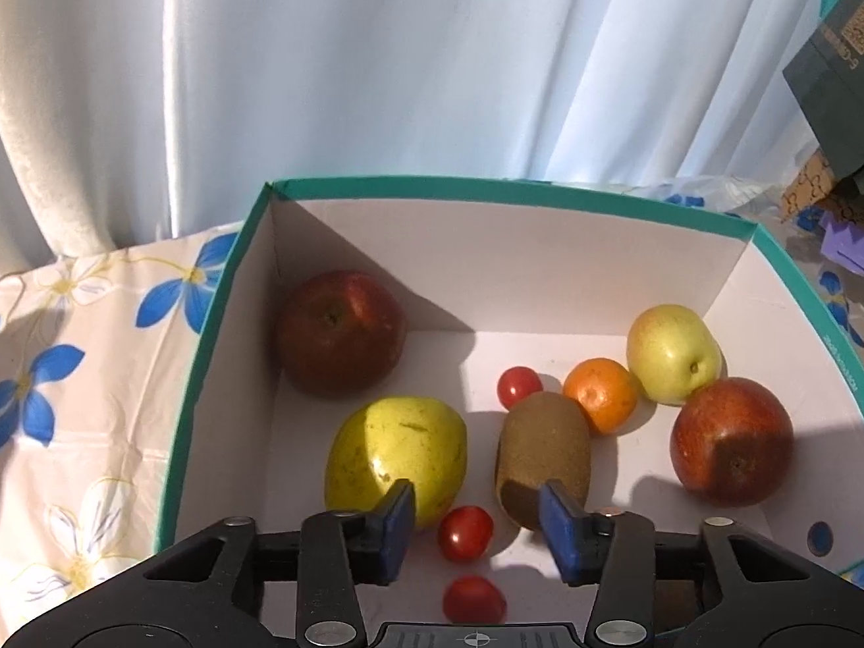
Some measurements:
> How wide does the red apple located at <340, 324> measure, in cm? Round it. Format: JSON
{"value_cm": 7}
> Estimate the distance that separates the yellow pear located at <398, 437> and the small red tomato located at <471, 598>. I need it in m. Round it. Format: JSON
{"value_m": 0.07}
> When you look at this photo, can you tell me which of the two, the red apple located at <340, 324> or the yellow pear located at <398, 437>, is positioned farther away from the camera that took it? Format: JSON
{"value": "red apple"}
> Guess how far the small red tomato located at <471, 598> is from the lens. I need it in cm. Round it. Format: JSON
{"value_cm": 19}
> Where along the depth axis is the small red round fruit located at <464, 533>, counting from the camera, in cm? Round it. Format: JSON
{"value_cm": 21}
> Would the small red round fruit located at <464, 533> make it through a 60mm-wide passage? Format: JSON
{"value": true}
